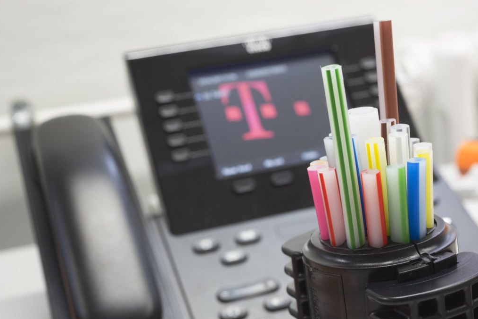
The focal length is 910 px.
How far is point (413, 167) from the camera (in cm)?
40.4
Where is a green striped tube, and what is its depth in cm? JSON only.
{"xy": [343, 155], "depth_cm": 40.0}
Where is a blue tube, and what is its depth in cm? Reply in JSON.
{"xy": [416, 197], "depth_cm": 40.7}
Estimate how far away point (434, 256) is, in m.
0.406
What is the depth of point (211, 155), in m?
0.688
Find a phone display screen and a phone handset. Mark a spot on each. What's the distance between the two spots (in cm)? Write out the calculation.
Phone display screen: pixel (263, 113), depth ≈ 70.8 cm
Phone handset: pixel (96, 234), depth ≈ 57.2 cm
Offset in the image plane ≈ 13.5 cm
Depth offset = 70.8 - 57.2 = 13.6 cm
Straight-line distance = √(offset in the image plane² + depth offset²) = √(13.5² + 13.6²) = 19.2 cm
